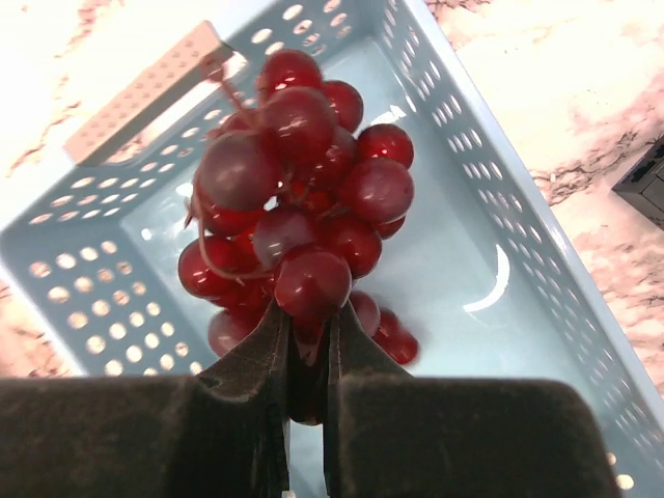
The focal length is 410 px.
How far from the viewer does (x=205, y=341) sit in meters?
0.27

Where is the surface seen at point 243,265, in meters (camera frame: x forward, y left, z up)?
(0.123, 0.028, -0.004)

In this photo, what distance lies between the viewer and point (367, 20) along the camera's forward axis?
0.640 ft

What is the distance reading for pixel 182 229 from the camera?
252mm

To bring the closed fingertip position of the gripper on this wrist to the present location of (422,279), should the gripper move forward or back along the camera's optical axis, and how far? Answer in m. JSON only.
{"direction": "forward", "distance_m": 0.088}

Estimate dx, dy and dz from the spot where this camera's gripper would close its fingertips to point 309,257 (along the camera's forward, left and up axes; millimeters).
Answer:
(-48, 1, 18)

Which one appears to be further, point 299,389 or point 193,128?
point 193,128

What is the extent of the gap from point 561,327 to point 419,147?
0.403 feet

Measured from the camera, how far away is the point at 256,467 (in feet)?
0.20

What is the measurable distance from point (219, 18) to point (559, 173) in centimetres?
18.3

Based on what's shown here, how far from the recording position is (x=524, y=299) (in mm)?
232

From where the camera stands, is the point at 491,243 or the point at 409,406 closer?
the point at 409,406

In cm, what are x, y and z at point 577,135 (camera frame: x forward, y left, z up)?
(21.2, -12.8, 6.2)

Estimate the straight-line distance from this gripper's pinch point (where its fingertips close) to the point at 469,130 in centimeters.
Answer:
8.9

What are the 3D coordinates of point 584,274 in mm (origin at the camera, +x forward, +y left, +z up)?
(146, -90, -8)

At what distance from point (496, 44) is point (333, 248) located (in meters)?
0.17

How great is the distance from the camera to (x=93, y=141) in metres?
0.16

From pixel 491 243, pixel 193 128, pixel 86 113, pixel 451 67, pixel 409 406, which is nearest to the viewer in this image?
pixel 409 406

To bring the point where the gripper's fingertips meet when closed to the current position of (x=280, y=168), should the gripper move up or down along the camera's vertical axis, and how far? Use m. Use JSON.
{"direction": "up", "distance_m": 0.042}

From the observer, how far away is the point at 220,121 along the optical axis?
8.33 inches

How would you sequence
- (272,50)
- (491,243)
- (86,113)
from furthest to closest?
1. (86,113)
2. (491,243)
3. (272,50)

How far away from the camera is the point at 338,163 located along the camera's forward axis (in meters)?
0.12

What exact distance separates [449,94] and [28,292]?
201 millimetres

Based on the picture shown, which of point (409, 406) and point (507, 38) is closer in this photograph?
point (409, 406)

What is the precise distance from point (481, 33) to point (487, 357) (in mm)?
180

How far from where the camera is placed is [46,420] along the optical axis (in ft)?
0.10

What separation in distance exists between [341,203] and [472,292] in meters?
0.14
